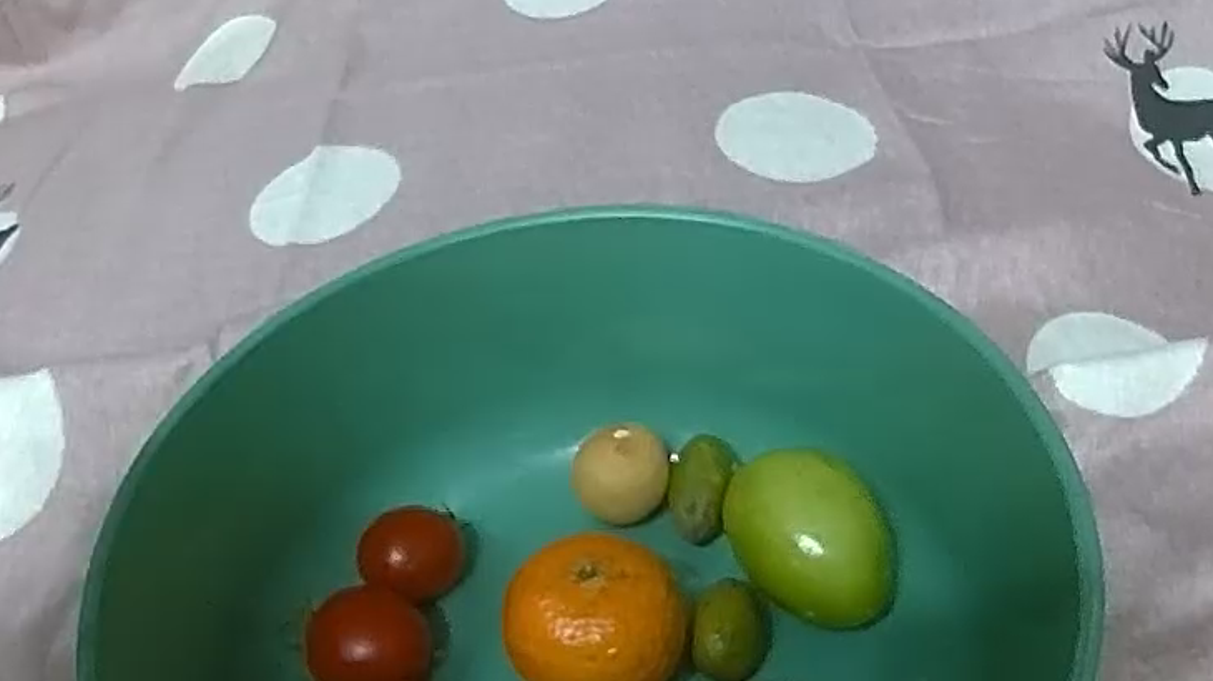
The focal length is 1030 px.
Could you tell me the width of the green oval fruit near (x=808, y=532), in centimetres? About 3.8 cm
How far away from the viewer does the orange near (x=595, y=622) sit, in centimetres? About 22.9 cm
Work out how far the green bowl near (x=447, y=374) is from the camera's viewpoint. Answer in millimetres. About 282 mm
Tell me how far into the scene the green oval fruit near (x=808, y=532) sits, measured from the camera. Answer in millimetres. About 244 mm
